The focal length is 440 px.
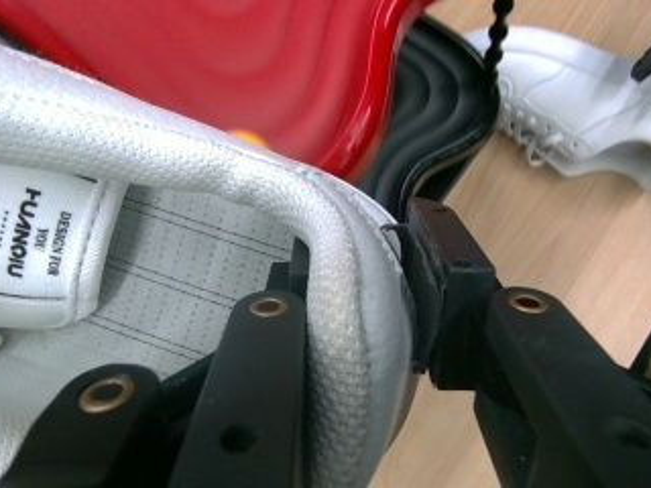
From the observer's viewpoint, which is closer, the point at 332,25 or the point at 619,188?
the point at 332,25

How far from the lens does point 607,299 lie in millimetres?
446

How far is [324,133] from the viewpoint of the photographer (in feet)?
0.71

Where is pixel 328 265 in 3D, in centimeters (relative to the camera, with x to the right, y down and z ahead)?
(0.1, 0.4, 8.3)

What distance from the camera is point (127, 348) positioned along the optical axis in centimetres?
15.5

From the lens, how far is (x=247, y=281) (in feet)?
0.49

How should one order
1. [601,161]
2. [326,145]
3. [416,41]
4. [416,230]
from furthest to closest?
[601,161], [416,41], [326,145], [416,230]

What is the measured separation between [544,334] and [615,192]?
0.50m

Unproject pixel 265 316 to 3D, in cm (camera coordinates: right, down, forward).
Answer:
(-1.0, 1.2, 7.4)

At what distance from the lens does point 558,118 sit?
430mm

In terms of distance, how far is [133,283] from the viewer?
156 millimetres

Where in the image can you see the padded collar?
(163, 131)

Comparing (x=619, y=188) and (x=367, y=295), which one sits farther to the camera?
(x=619, y=188)

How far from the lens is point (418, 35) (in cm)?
42.6

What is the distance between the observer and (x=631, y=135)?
0.41 m

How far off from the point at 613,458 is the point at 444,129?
0.42m

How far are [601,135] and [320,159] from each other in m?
0.34

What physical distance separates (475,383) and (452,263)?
0.03 meters
